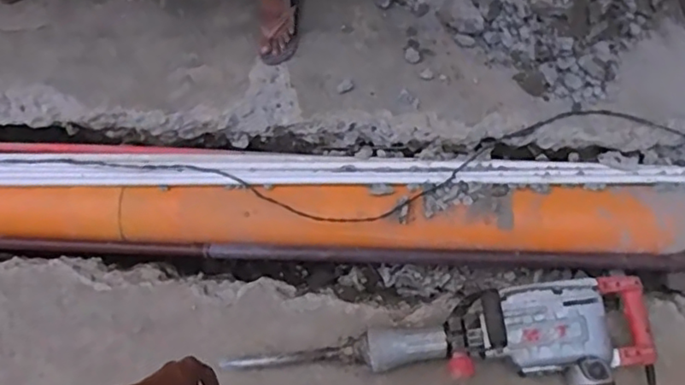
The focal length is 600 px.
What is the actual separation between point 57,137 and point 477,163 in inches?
43.02

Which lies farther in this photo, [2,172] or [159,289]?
[2,172]

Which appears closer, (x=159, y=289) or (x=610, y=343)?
(x=610, y=343)

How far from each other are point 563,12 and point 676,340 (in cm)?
76.2

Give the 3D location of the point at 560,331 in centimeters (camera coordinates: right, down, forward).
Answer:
(43.3, 27.6, 117.8)

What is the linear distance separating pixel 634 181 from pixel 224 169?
999 mm

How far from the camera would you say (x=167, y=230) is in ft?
4.923

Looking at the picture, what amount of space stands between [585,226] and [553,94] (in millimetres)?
319

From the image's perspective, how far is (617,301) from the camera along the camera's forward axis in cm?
129.2

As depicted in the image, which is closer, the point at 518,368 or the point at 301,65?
the point at 518,368

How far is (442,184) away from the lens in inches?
56.51

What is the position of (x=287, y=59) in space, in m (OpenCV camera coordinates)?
(-0.134, -0.326, 1.499)

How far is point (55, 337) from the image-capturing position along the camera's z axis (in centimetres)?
142.9

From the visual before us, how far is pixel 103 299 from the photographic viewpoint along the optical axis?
1.387m

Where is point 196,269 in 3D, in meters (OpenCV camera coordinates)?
(-0.366, 0.194, 1.537)

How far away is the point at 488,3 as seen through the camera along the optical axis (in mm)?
1448

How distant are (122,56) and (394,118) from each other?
0.703 metres

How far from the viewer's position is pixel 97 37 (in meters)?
1.588

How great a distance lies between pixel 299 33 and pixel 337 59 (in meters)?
0.124

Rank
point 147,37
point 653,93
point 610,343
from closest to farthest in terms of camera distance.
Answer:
point 610,343
point 653,93
point 147,37

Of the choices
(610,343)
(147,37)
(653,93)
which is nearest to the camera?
(610,343)

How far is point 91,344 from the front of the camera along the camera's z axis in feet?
4.589

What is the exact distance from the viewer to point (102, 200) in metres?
1.543
